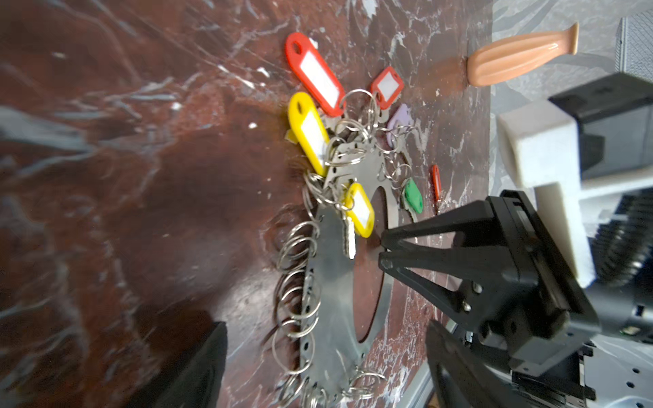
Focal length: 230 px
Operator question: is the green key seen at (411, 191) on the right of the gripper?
yes
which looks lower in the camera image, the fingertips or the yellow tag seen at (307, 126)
the fingertips
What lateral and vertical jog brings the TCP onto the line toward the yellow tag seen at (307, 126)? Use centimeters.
left 0.8cm, up 6.7cm
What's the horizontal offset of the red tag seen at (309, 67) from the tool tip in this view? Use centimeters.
left 0.7cm
